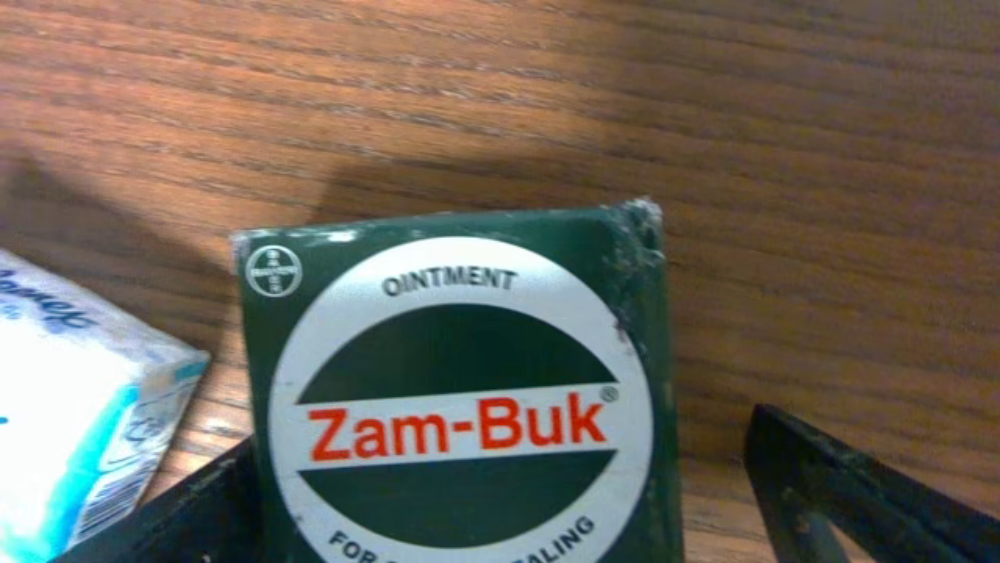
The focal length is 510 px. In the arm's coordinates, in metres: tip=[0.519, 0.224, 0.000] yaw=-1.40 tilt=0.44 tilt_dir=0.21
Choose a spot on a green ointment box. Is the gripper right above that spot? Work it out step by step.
Green ointment box: at (460, 335)
Spot straight below the gripper: (494, 465)
Gap right in the image: about -0.004 m
Gap up in the image: about 0.027 m
Image right, in the arm's axes = (cos(yaw), sin(yaw)) = (cos(-1.40), sin(-1.40)) = (0.170, -0.985)
Image up, in the arm's axes = (-sin(yaw), cos(yaw)) = (0.985, 0.170)
Move = gap right * image right + gap up * image up = -0.004 * (0.170, -0.985) + 0.027 * (0.985, 0.170) = (0.026, 0.009) m
Target = tip + move = (0.519, 0.224) + (0.026, 0.009) = (0.545, 0.233) m
Distance to move = sqrt(0.026^2 + 0.009^2) = 0.028 m
Lined up (within 0.02 m)? 0.028 >= 0.02, so no
